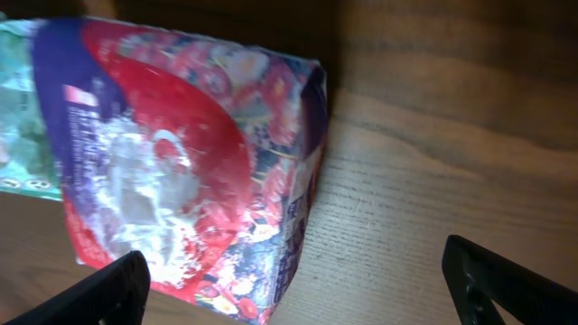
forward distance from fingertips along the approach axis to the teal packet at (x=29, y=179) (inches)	3.4
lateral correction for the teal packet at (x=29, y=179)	left
